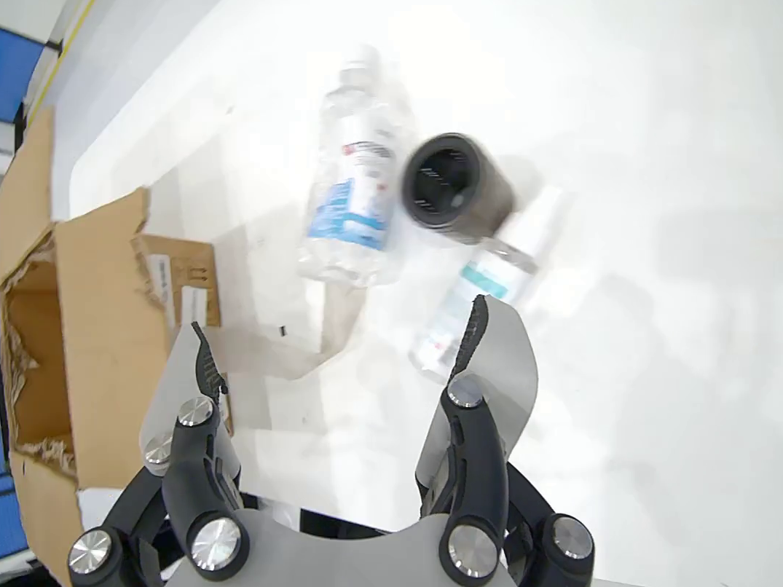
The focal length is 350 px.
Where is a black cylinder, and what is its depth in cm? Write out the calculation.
Pixel: (475, 203)
Edges: (421, 225), (489, 158)
Apparent size = √((489 - 421)² + (225 - 158)²) = 95 px
Real size ≈ 5.0 cm
Distance from the camera = focal length · real size / apparent size = 350 · 5.0 / 95 = 18.4 cm
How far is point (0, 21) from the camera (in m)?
2.503
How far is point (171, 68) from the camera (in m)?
0.484
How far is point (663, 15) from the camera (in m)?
0.182
